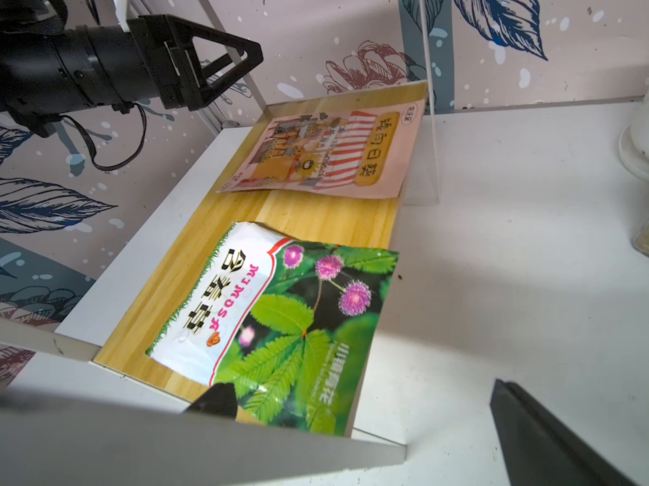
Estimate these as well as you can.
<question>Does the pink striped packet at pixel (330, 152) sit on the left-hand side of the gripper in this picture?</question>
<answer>Yes.</answer>
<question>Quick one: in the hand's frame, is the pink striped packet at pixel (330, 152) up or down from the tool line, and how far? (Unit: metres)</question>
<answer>0.045 m up.</answer>
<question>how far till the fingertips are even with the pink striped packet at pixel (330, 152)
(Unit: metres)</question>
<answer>Around 0.188 m.</answer>
